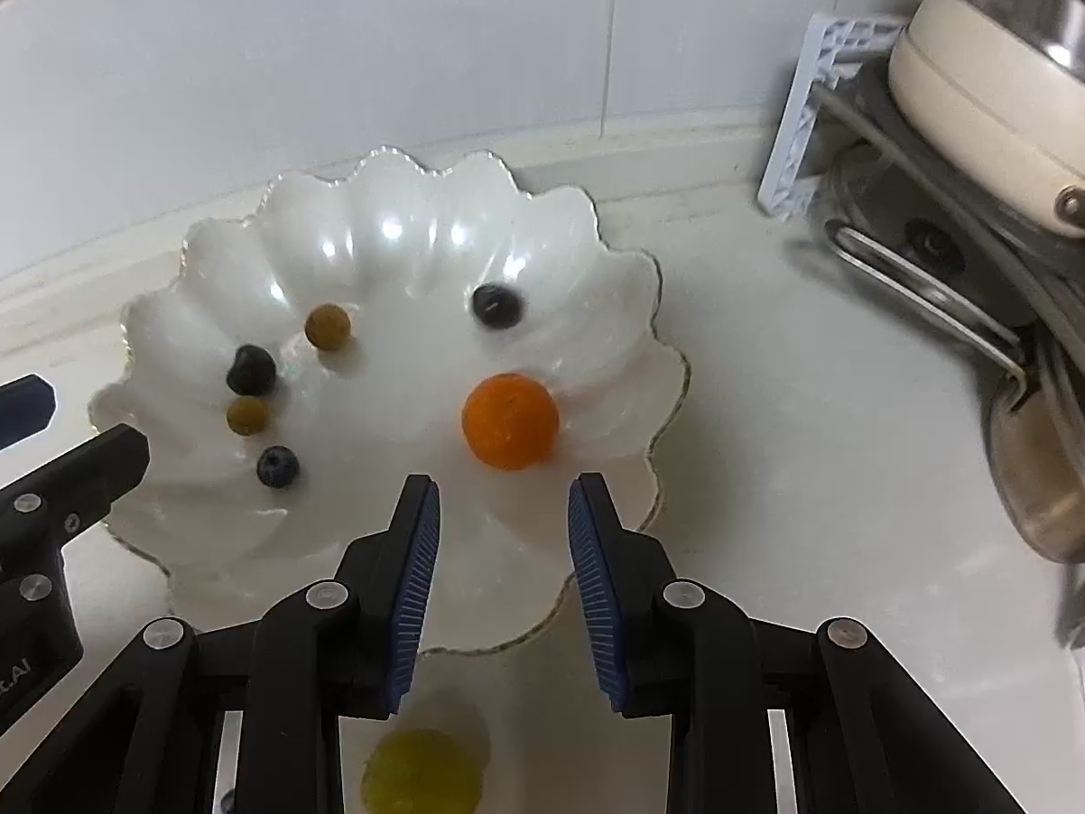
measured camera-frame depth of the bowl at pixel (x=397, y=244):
0.333 m
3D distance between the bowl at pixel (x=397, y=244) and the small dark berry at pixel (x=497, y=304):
0.079 m
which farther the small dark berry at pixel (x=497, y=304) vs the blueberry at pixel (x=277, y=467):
the small dark berry
